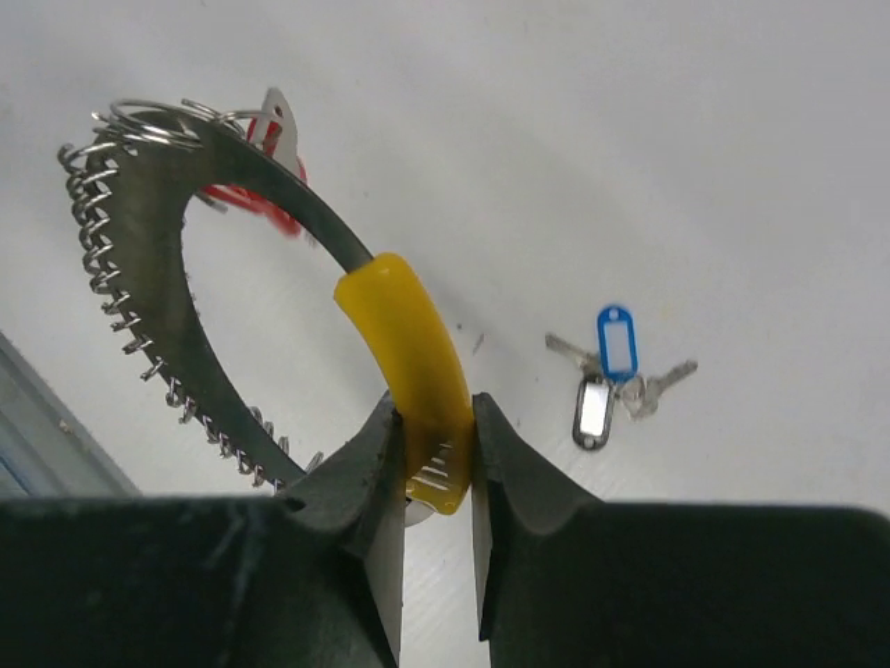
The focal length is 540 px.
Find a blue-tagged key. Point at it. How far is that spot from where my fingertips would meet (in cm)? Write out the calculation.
Where the fingertips would meet: at (441, 402), depth ~ 14.9 cm
Blue-tagged key: at (613, 320), depth ~ 34.3 cm
Ahead = object depth - fingertip depth = 34.3 - 14.9 = 19.4 cm
Right of the fingertips ~ 10.7 cm
Down from the fingertips ~ -2.8 cm
Total distance = sqrt(ahead**2 + right**2 + down**2) = sqrt(19.4**2 + 10.7**2 + (-2.8)**2) = 22.3 cm
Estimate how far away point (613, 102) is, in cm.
35.6
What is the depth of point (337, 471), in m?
0.09
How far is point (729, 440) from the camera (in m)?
0.33
